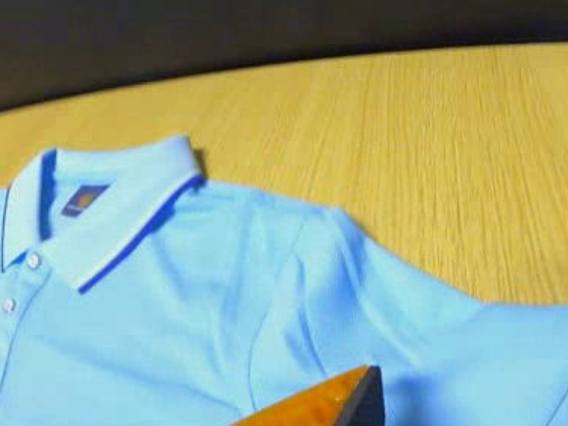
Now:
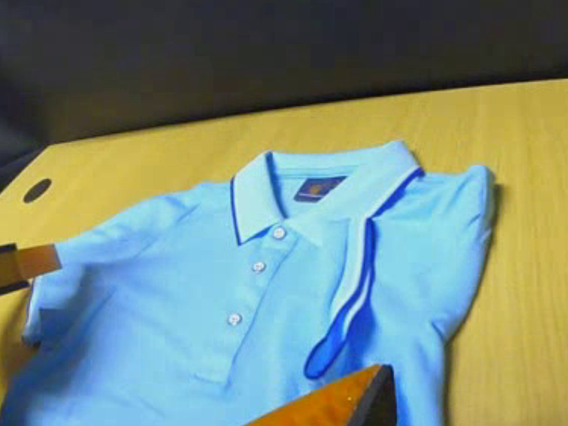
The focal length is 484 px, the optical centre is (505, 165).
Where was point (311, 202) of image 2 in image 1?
[73, 218]
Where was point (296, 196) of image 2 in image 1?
[64, 209]
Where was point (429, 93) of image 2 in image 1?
[248, 72]
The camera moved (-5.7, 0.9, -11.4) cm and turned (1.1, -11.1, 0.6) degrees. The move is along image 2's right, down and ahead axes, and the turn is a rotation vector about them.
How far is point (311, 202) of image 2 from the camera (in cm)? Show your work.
Match in image 1: (73, 218)
Lens distortion: too large to triangulate
Depth ≈ 36.7 cm
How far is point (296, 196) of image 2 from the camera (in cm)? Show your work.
Match in image 1: (64, 209)
Lens distortion: too large to triangulate
Depth ≈ 37.4 cm
